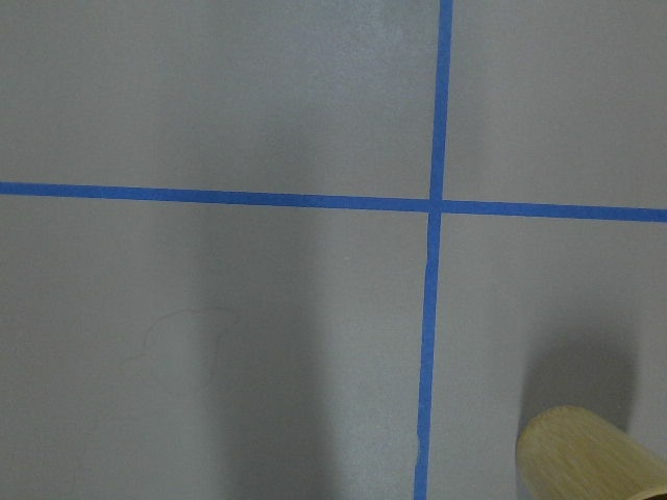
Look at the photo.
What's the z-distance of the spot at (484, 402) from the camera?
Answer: 37.7 centimeters
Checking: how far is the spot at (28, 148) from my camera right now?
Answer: 39.5 centimeters
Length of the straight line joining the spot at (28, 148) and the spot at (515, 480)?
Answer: 47.4 centimeters
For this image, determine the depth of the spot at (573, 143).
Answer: 37.0 centimeters
